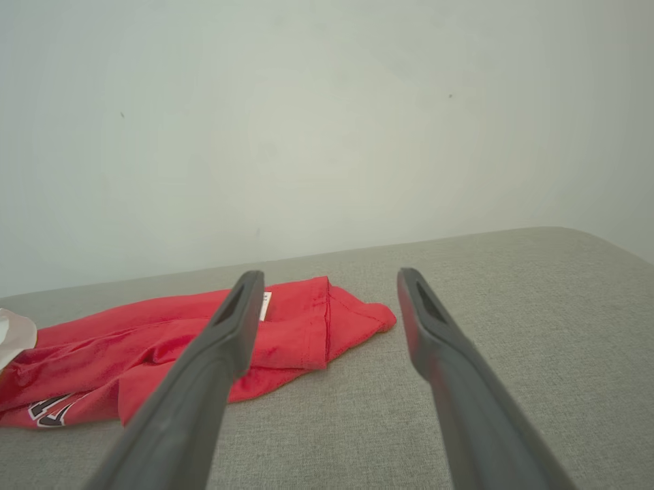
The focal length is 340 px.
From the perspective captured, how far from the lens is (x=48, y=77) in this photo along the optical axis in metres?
0.563

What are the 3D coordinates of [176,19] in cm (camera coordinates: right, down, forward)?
(-23.9, -35.8, 52.6)

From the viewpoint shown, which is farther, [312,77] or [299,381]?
[312,77]

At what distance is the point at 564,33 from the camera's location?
1.665 feet

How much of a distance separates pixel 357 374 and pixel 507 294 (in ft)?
0.591

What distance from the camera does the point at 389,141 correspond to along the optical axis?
0.585 meters

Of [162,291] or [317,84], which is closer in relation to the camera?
[162,291]

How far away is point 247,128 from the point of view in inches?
22.99

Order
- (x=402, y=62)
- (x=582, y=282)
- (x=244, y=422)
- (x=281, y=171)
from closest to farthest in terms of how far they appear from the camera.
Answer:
(x=244, y=422), (x=582, y=282), (x=402, y=62), (x=281, y=171)

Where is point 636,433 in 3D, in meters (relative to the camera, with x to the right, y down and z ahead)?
(0.189, 0.116, 0.188)

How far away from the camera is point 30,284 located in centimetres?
71.6

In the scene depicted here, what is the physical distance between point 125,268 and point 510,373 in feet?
2.332

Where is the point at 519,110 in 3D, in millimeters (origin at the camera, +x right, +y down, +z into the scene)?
(331, -232, 556)

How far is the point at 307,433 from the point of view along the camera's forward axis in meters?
0.224

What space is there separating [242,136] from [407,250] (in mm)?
351

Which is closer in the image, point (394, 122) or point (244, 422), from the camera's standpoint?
point (244, 422)

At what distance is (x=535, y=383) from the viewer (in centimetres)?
23.2

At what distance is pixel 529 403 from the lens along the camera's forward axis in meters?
0.219

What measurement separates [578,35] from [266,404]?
2.279 feet

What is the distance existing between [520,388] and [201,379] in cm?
23.9

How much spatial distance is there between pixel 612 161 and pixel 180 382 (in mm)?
776

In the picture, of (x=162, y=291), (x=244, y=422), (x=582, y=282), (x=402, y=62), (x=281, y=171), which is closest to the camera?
(x=244, y=422)

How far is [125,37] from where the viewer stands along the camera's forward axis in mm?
538
